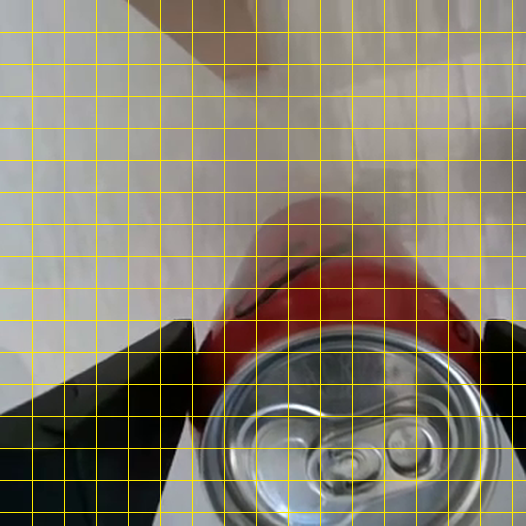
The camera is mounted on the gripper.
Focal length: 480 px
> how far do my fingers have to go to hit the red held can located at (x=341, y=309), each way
Left 0.3 centimeters, up 1.7 centimeters, back 1.7 centimeters.
